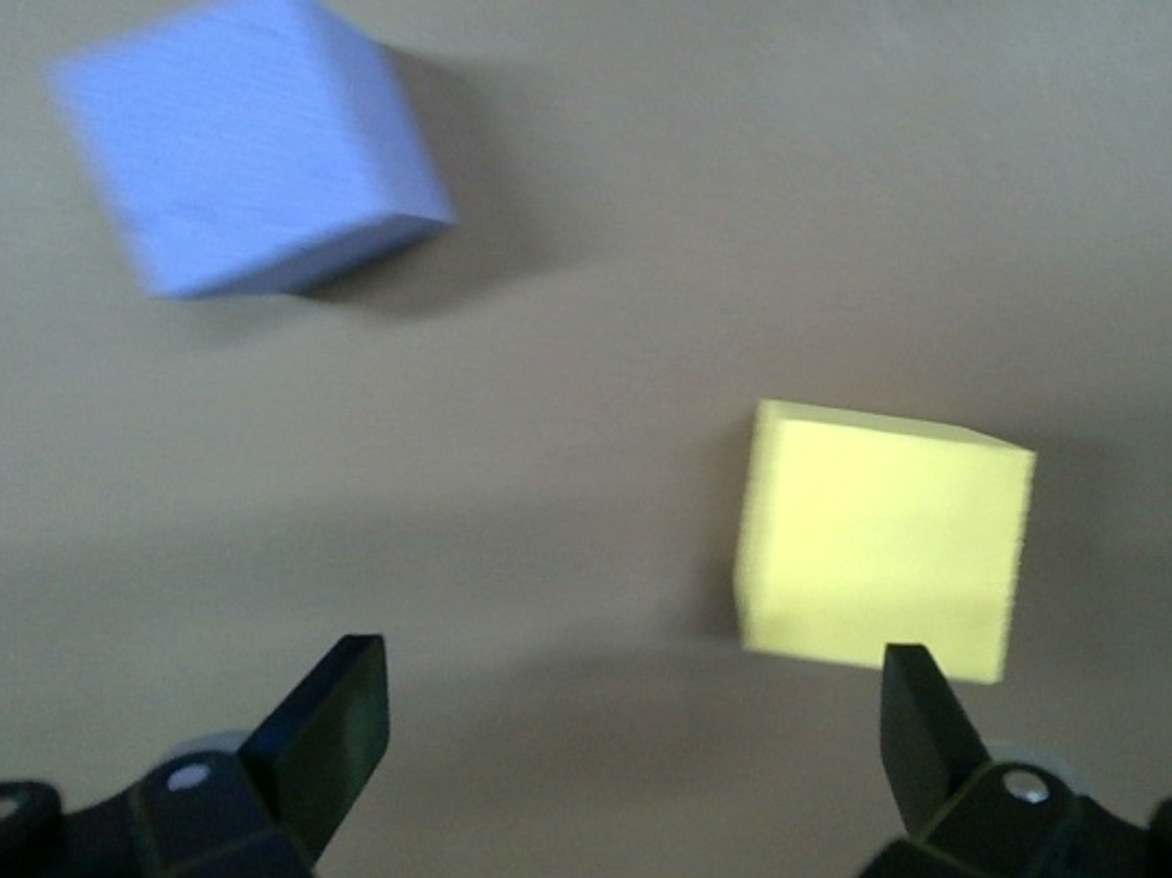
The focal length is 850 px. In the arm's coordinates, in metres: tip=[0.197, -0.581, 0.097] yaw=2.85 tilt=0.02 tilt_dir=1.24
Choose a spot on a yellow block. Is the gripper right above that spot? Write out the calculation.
Yellow block: pixel (883, 529)
Spot straight below the gripper: (657, 524)
Gap right in the picture ≈ 0.057 m
Gap up in the picture ≈ 0.018 m
Picture right, in the arm's axes = (cos(yaw), sin(yaw)) = (cos(2.85), sin(2.85)) = (-0.958, 0.287)
Picture up, in the arm's axes = (-sin(yaw), cos(yaw)) = (-0.287, -0.958)
Move = gap right × picture right + gap up × picture up = 0.057 × (-0.958, 0.287) + 0.018 × (-0.287, -0.958) = (-0.060, -0.001) m
New position = tip + move = (0.197, -0.581) + (-0.060, -0.001) = (0.137, -0.582) m
Distance to move = √((-0.060)² + (-0.001)²) = 0.060 m
Lined up (within 0.02 m)? 0.060 ≥ 0.02, so no
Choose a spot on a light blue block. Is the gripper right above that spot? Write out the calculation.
Light blue block: pixel (255, 151)
Spot straight below the gripper: (657, 524)
Gap right in the picture ≈ -0.088 m
Gap up in the picture ≈ 0.110 m
Picture right, in the arm's axes = (cos(yaw), sin(yaw)) = (cos(2.85), sin(2.85)) = (-0.958, 0.287)
Picture up, in the arm's axes = (-sin(yaw), cos(yaw)) = (-0.287, -0.958)
Move = gap right × picture right + gap up × picture up = -0.088 × (-0.958, 0.287) + 0.110 × (-0.287, -0.958) = (0.053, -0.131) m
New position = tip + move = (0.197, -0.581) + (0.053, -0.131) = (0.250, -0.712) m
Distance to move = √(0.053² + (-0.131)²) = 0.141 m
Lined up (within 0.02 m)? 0.141 ≥ 0.02, so no
